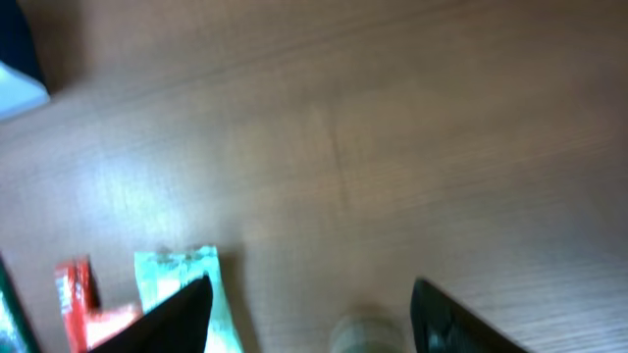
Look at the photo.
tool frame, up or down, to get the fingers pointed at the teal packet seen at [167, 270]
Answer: down
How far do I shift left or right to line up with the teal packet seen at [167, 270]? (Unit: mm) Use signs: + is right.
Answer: -117
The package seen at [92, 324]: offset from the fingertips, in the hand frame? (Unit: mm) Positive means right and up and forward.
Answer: [-187, -156, +119]
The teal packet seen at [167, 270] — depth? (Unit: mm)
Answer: 256
